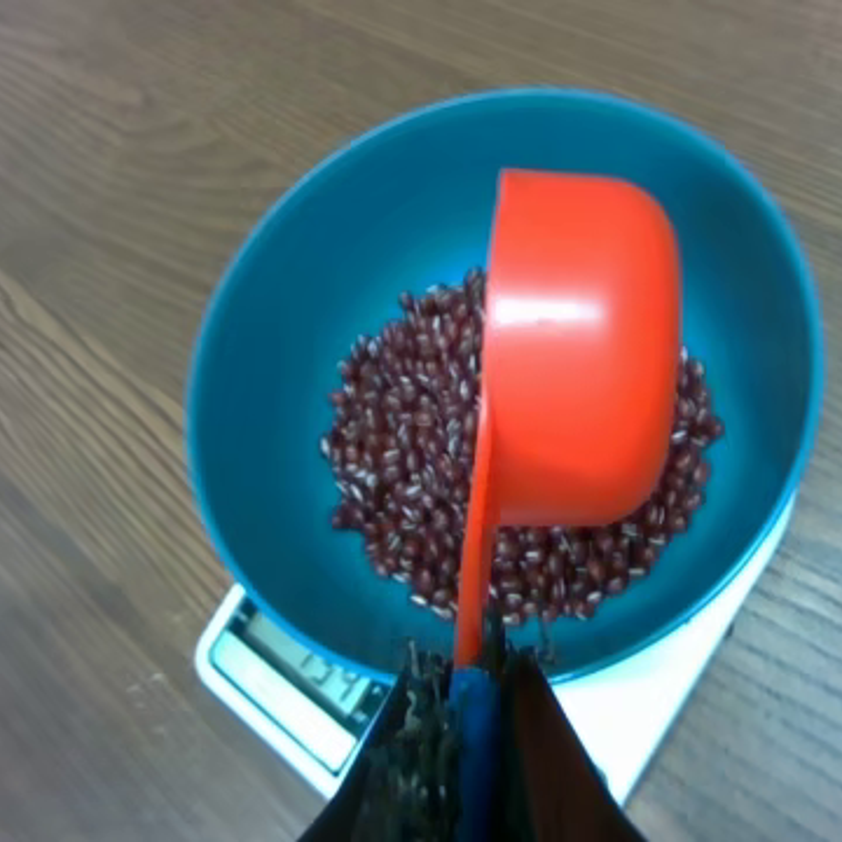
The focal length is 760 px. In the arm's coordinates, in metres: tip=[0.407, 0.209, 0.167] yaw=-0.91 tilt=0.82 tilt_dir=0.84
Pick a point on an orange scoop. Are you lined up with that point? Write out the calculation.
Orange scoop: pixel (585, 277)
Going straight down, the gripper lands at: (591, 706)
Gap right in the image ≈ 0.014 m
Gap up in the image ≈ 0.057 m
Image right, in the arm's axes = (cos(yaw), sin(yaw)) = (cos(-0.91), sin(-0.91)) = (0.614, -0.790)
Image up, in the arm's axes = (-sin(yaw), cos(yaw)) = (0.790, 0.614)
Move = gap right × image right + gap up × image up = 0.014 × (0.614, -0.790) + 0.057 × (0.790, 0.614) = (0.054, 0.024) m
Goal = tip + move = (0.407, 0.209) + (0.054, 0.024) = (0.461, 0.233) m
Length of the move = √(0.054² + 0.024²) = 0.059 m
Lined up (within 0.02 m)? 0.059 ≥ 0.02, so no
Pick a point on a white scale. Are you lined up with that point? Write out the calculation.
White scale: pixel (305, 702)
Going straight down, the gripper lands at: (591, 706)
Gap right in the image ≈ -0.098 m
Gap up in the image ≈ 0.001 m
Image right, in the arm's axes = (cos(yaw), sin(yaw)) = (cos(-0.91), sin(-0.91)) = (0.614, -0.790)
Image up, in the arm's axes = (-sin(yaw), cos(yaw)) = (0.790, 0.614)
Move = gap right × image right + gap up × image up = -0.098 × (0.614, -0.790) + 0.001 × (0.790, 0.614) = (-0.059, 0.078) m
Goal = tip + move = (0.407, 0.209) + (-0.059, 0.078) = (0.348, 0.287) m
Length of the move = √((-0.059)² + 0.078²) = 0.098 m
Lined up (within 0.02 m)? 0.098 ≥ 0.02, so no
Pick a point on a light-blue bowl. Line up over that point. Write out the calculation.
Light-blue bowl: pixel (373, 232)
Going straight down, the gripper lands at: (591, 706)
Gap right in the image ≈ -0.062 m
Gap up in the image ≈ 0.145 m
Image right, in the arm's axes = (cos(yaw), sin(yaw)) = (cos(-0.91), sin(-0.91)) = (0.614, -0.790)
Image up, in the arm's axes = (-sin(yaw), cos(yaw)) = (0.790, 0.614)
Move = gap right × image right + gap up × image up = -0.062 × (0.614, -0.790) + 0.145 × (0.790, 0.614) = (0.076, 0.138) m
Goal = tip + move = (0.407, 0.209) + (0.076, 0.138) = (0.483, 0.347) m
Length of the move = √(0.076² + 0.138²) = 0.158 m
Lined up to begin with (within 0.02 m)? 0.158 ≥ 0.02, so no
